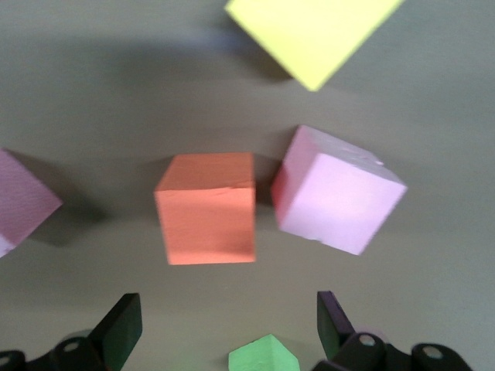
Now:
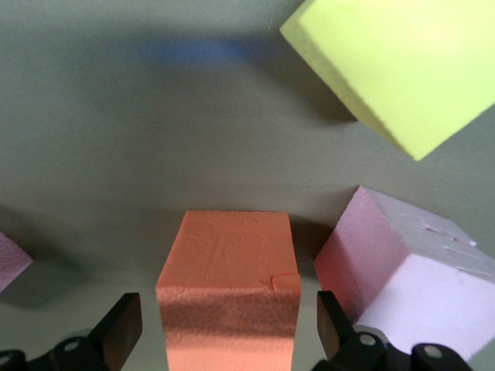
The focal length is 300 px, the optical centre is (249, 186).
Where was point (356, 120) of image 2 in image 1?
[292, 78]
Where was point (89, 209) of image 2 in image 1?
[103, 157]
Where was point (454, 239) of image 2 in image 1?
[364, 158]
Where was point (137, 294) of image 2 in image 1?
[143, 208]
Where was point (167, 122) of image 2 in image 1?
[158, 86]
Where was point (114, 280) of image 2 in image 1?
[124, 216]
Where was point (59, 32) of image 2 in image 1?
[79, 25]
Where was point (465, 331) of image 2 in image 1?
[365, 212]
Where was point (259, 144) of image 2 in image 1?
[225, 99]
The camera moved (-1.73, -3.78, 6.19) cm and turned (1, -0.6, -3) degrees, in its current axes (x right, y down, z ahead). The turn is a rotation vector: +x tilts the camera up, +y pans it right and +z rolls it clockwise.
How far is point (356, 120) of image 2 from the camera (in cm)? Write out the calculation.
In image 1: (292, 78)
Lens distortion: small
Corrected for the turn = (292, 78) rotated by (-1, 0.6, 3) degrees = (300, 86)
Parallax in x = 300 − 356 = -56 px
Pixels from centre = 300 − 249 = 51 px
Depth = (focal length × move right − pixels from centre × move ahead) ÷ parallax = (300 × (-1.73) − 51 × 6.19) ÷ (-56) = (-519 − 315.69) ÷ (-56) = -834.69 ÷ (-56) = 14.9 cm
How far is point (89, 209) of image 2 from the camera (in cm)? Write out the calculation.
In image 1: (103, 157)
Lens distortion: small
Corrected for the turn = (103, 157) rotated by (-1, 0.6, 3) degrees = (109, 155)
Parallax in y = 155 − 209 = -54 px
Pixels from centre = 155 − 186 = -31 px
Depth = (focal length × move down − pixels from centre × move ahead) ÷ parallax = (300 × (-3.78) − (-31) × 6.19) ÷ (-54) = (-1134 − (-191.89)) ÷ (-54) = -942.11 ÷ (-54) = 17.4 cm
